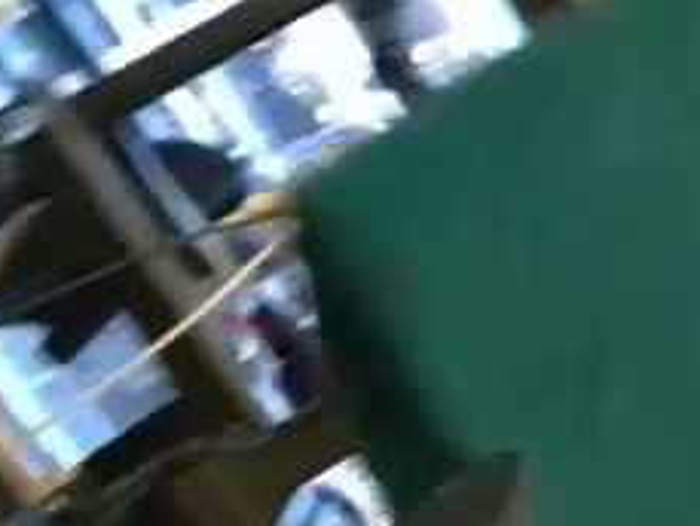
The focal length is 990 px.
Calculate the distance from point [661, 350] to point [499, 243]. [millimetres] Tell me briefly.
Straight line: 38 millimetres.

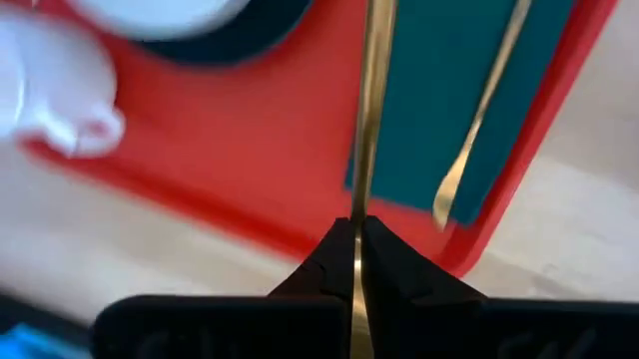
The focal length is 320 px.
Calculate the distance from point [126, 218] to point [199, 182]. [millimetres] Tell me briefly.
Straight line: 100 millimetres.

